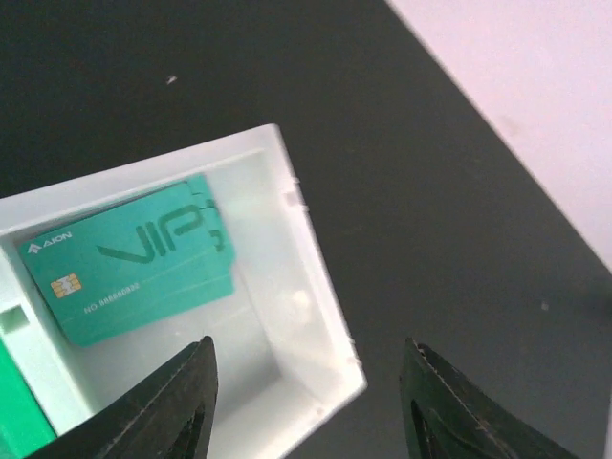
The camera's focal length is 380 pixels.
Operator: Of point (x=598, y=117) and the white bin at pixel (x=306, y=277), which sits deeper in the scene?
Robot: point (x=598, y=117)
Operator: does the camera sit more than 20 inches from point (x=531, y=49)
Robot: no
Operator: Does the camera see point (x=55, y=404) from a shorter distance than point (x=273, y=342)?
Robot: yes
